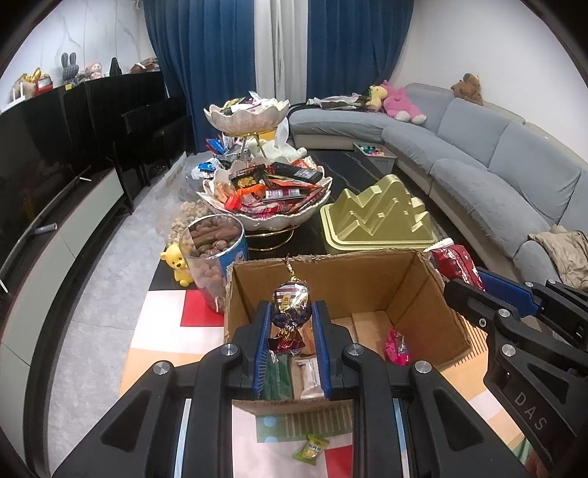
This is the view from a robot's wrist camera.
camera to the gold ridged container at (x=379, y=221) distance pls
Use inches. A rough figure will do. 13
Between the pale wrapped bar at (x=307, y=373) and the two-tier shell bowl at (x=265, y=206), which is at greater depth? two-tier shell bowl
How far is the pale wrapped bar at (x=307, y=373) to the red packet at (x=456, y=261), in inches? A rough figure will do. 9
What is the distance between the camera and the open cardboard box at (x=371, y=272), in inches? A rough figure will do. 11
Could you estimate how far the red packet at (x=456, y=261) is from the camera, in inches? A rough figure will do. 4
Using depth, how far is the foil-wrapped candy at (x=289, y=311) from the pink candy at (x=397, y=344), in inches? A rough figure will do. 9
What is the distance between the camera and the green packet at (x=274, y=379), in inches? A rough figure will do. 10
